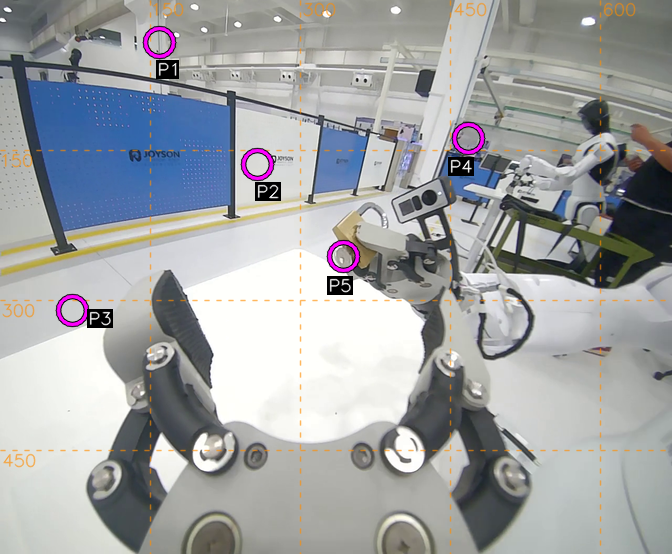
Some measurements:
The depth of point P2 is 275cm.
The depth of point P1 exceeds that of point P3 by 329cm.
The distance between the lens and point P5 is 24cm.
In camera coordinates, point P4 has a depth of 518cm.
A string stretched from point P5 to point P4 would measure 660cm.
